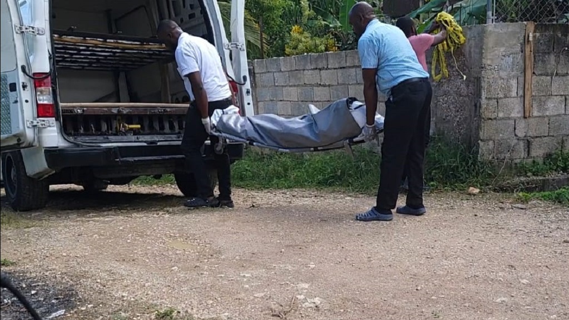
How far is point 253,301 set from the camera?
10.4 feet

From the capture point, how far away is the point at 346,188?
659 cm

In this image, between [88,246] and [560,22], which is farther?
[560,22]

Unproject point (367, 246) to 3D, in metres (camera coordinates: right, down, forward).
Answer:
(0.55, 0.57, 4.06)

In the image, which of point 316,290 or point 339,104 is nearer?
point 316,290

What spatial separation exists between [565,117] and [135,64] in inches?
201

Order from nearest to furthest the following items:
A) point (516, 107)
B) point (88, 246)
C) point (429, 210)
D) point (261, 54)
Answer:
point (88, 246) → point (429, 210) → point (516, 107) → point (261, 54)

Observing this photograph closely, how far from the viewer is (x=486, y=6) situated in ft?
22.2

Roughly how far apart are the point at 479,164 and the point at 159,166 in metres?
3.14

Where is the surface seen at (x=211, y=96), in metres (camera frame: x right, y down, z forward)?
(-0.63, -0.55, 5.30)

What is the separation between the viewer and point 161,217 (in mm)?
5164

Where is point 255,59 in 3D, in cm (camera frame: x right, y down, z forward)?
(-49, -170, 1041)

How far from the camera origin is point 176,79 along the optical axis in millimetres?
7191

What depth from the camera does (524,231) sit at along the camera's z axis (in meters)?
4.48

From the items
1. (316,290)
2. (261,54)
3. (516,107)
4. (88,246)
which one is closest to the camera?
(316,290)

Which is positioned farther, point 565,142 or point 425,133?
point 565,142

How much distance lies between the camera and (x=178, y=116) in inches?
246

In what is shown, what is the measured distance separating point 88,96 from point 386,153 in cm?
501

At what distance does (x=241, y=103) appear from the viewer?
5.96 m

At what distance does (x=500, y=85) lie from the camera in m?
6.16

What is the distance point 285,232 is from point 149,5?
407 centimetres

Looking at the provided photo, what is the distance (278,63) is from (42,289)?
236 inches

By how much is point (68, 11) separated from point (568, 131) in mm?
6291
